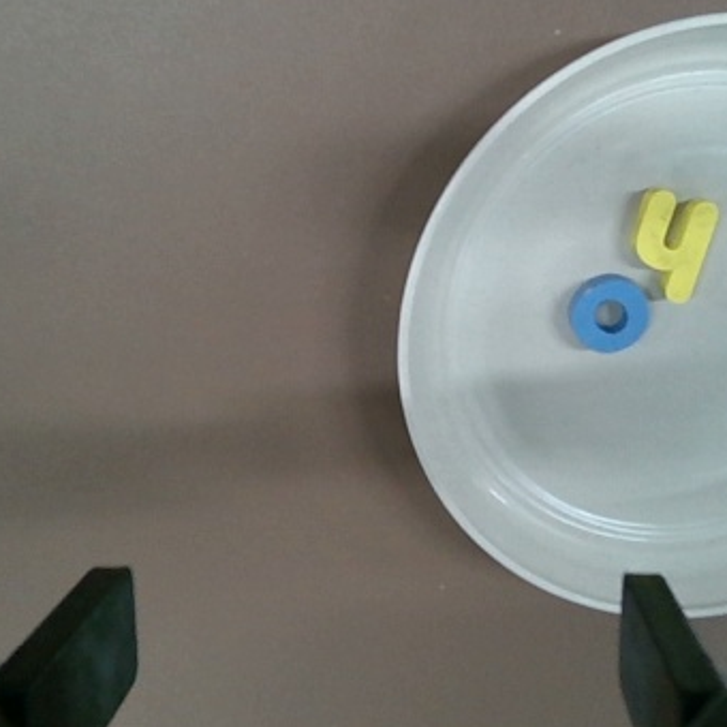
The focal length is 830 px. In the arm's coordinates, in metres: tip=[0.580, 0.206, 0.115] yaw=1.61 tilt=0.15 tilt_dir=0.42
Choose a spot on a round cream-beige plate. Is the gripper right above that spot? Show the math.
Round cream-beige plate: at (415, 334)
Going straight down, the gripper lands at: (383, 376)
Offset right in the image: about 0.011 m
Offset up in the image: about 0.022 m
Image right, in the arm's axes = (cos(yaw), sin(yaw)) = (cos(1.61), sin(1.61)) = (-0.039, 0.999)
Image up, in the arm's axes = (-sin(yaw), cos(yaw)) = (-0.999, -0.039)
Move = offset right * image right + offset up * image up = 0.011 * (-0.039, 0.999) + 0.022 * (-0.999, -0.039) = (-0.022, 0.010) m
New position = tip + move = (0.580, 0.206) + (-0.022, 0.010) = (0.558, 0.216) m
Length of the move = sqrt((-0.022)^2 + 0.010^2) = 0.024 m
Lined up (within 0.02 m)? 0.024 >= 0.02, so no
